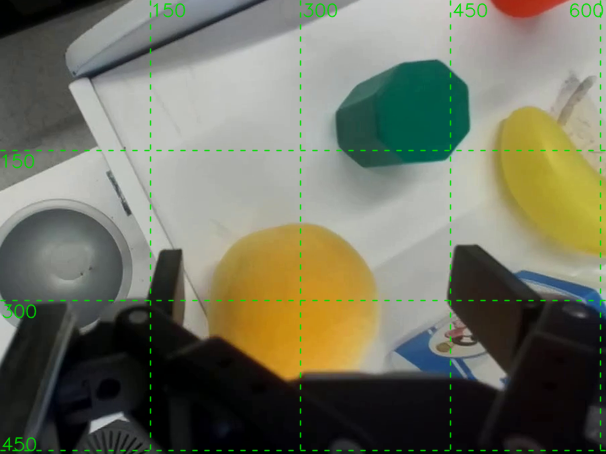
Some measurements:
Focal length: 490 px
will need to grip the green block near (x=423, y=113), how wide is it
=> 0.036 m
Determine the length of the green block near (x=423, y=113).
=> That's around 0.053 m.
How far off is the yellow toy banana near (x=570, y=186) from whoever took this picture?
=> Its depth is about 0.212 m.
